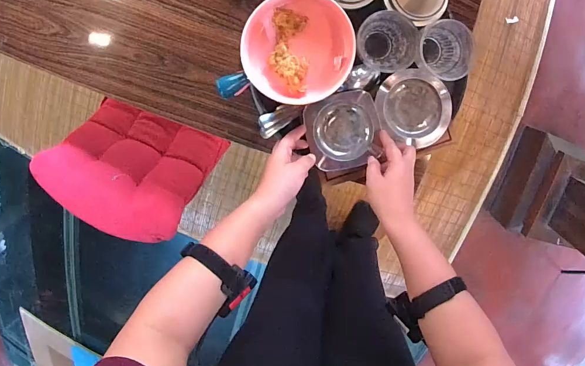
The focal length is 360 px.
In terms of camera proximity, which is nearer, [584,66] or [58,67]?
[58,67]

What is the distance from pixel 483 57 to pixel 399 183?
663 millimetres

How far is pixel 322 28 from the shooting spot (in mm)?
474

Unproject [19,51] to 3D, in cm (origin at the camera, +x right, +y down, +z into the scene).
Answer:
(-58.3, -24.1, 55.4)

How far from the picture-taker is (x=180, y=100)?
1.889ft

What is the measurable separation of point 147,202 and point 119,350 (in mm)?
492

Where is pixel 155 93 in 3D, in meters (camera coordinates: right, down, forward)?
(-0.239, -0.146, 0.574)

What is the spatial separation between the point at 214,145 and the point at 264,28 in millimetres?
488

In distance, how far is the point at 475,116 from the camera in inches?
35.93

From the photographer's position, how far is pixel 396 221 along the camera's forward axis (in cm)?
42.8

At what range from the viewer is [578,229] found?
66.8cm

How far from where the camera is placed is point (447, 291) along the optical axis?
365mm

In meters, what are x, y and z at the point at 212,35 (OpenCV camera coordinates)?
(-0.134, -0.233, 0.536)

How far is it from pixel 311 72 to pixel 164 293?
348mm

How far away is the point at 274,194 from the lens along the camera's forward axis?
1.423 feet

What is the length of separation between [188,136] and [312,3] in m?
0.55

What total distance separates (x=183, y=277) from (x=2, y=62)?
49.06 inches

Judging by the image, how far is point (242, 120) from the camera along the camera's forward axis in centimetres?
57.5

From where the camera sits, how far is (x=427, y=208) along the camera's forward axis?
101.5cm
